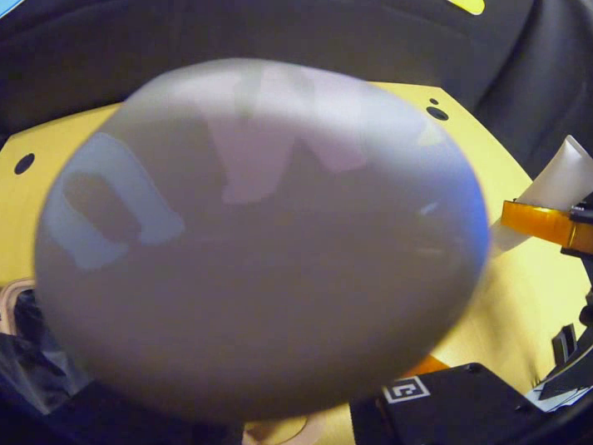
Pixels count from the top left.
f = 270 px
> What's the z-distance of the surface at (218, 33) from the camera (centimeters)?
27.2 cm
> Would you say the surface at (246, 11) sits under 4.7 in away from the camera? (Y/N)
N
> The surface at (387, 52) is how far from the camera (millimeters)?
392 mm
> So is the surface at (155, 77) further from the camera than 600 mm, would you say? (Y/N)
N
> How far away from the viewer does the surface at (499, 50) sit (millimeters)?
407 mm
